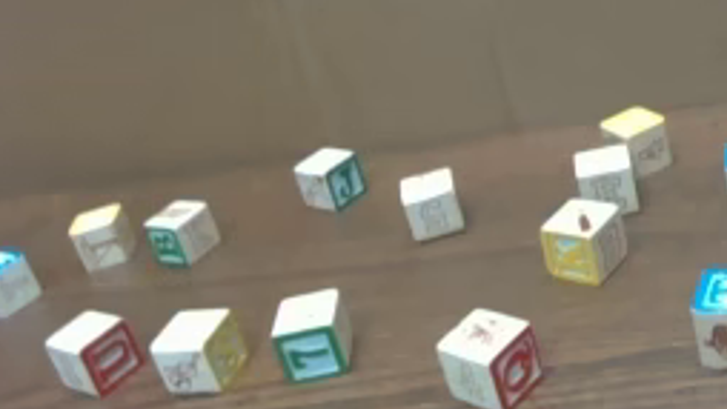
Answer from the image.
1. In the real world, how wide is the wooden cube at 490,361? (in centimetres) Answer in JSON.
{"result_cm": 4.5}
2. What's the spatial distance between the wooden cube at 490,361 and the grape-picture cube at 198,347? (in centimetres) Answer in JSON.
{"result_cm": 15.4}
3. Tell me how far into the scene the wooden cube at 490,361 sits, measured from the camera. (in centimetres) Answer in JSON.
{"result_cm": 38.1}
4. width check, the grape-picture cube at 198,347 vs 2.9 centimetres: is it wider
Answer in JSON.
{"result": true}
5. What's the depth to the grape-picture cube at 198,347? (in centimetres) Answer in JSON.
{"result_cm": 44.4}
